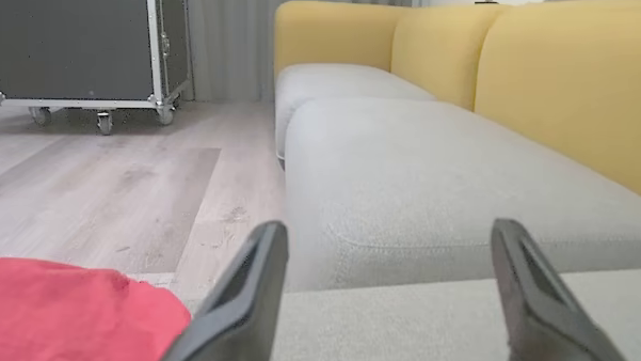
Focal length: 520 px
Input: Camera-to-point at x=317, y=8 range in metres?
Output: 2.74
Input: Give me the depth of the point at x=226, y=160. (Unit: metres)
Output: 2.16
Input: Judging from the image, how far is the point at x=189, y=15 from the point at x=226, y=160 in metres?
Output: 1.68
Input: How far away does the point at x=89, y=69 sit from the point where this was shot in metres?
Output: 2.46
